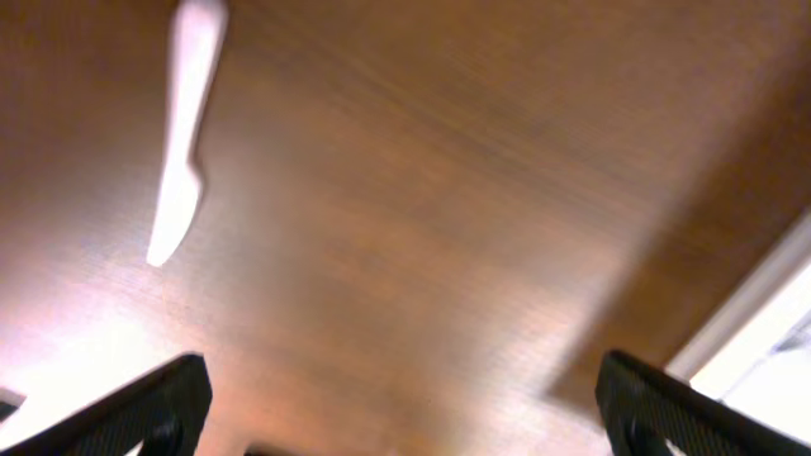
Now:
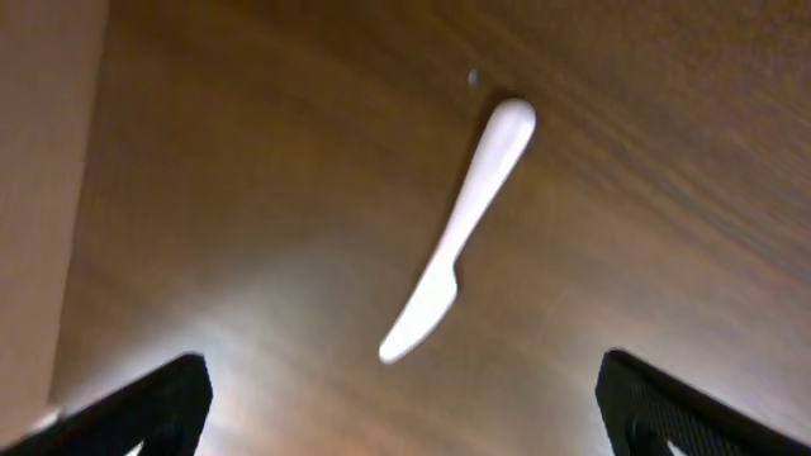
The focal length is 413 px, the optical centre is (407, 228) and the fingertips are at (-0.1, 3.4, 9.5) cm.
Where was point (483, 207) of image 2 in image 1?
[198, 99]
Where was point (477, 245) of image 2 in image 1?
[207, 137]
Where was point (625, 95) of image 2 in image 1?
out of view
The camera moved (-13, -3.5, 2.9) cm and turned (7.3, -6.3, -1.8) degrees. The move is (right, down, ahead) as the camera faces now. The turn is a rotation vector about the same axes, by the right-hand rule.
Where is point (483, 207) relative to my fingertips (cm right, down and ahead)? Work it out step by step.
Same point in image 1: (198, 99)
Lens distortion: small
With the camera's turn undone = (198, 99) rotated by (-7.3, 6.3, 1.8) degrees = (261, 154)
Shift in x = 261 - 483 = -222 px
Pixels from centre = 261 - 407 = -146 px
Depth = (focal length · move right - pixels from centre · move ahead) / shift = (413 · (-13) - (-146) · 2.9) / (-222) = (-5369 - (-423.4)) / (-222) = -4945.6 / (-222) = 22.3 cm
Right of the camera = (x - centre x) · depth / focal length = (483 - 407) · 22.3 / 413 = 4.1 cm
Down from the camera = (y - centre y) · depth / focal length = (207 - 228) · 22.3 / 413 = -1.1 cm
From the fingertips = (right, down, depth) - fingertips = (4.1, -1.1, 22.3) - (-0.1, 3.4, 9.5) = (4.2, -4.5, 12.8) cm
If I closed now, would that point be between the fingertips? no
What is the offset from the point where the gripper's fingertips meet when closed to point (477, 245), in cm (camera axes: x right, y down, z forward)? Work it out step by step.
Same point in image 1: (207, 137)
Lens distortion: small
With the camera's turn undone = (207, 137) rotated by (-7.3, 6.3, 1.8) degrees = (266, 189)
Shift in x = 266 - 477 = -211 px
Pixels from centre = 266 - 407 = -141 px
Depth = (focal length · move right - pixels from centre · move ahead) / shift = (413 · (-13) - (-141) · 2.9) / (-211) = (-5369 - (-408.9)) / (-211) = -4960.1 / (-211) = 23.5 cm
Right of the camera = (x - centre x) · depth / focal length = (477 - 407) · 23.5 / 413 = 4.0 cm
Down from the camera = (y - centre y) · depth / focal length = (245 - 228) · 23.5 / 413 = 1.0 cm
From the fingertips = (right, down, depth) - fingertips = (4.0, 1.0, 23.5) - (-0.1, 3.4, 9.5) = (4.1, -2.4, 14.0) cm
If I closed now, would that point be between the fingertips? no
